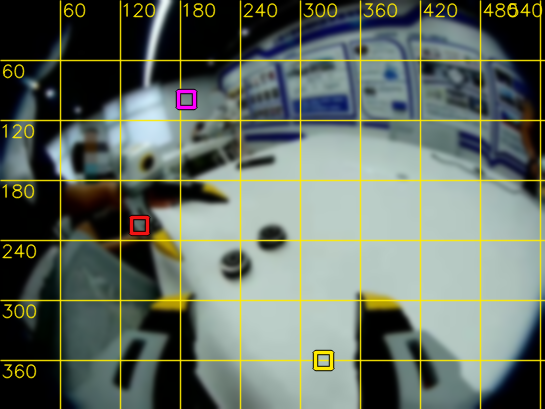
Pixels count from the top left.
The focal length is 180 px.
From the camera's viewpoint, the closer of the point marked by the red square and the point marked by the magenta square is the point marked by the red square.
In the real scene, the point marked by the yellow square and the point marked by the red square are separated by 0.27 metres, point to point.
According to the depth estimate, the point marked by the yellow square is 0.12 metres from the camera.
